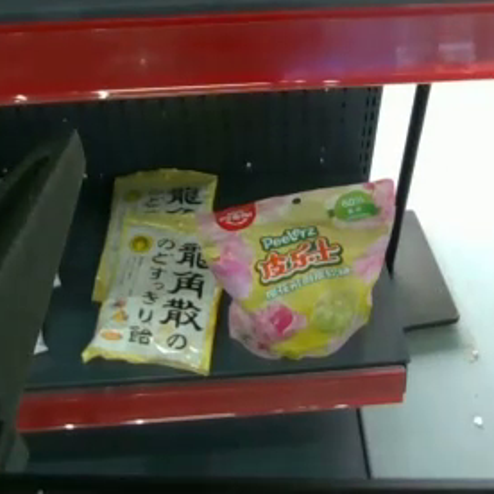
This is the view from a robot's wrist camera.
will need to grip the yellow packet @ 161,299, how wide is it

around 119 millimetres

